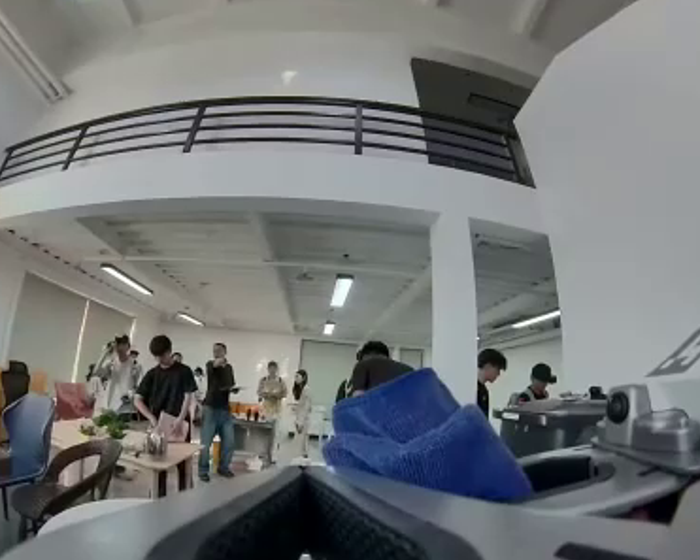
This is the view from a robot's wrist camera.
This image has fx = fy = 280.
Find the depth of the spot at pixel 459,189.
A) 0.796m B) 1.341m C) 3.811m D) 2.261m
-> D) 2.261m
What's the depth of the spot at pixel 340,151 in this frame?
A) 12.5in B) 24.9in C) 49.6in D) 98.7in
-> D) 98.7in
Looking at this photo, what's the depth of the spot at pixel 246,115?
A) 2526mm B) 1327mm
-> A) 2526mm
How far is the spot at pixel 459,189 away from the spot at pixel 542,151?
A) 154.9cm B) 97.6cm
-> B) 97.6cm
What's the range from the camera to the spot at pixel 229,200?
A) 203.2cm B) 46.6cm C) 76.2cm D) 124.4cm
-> A) 203.2cm
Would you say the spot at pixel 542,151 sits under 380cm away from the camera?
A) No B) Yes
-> B) Yes
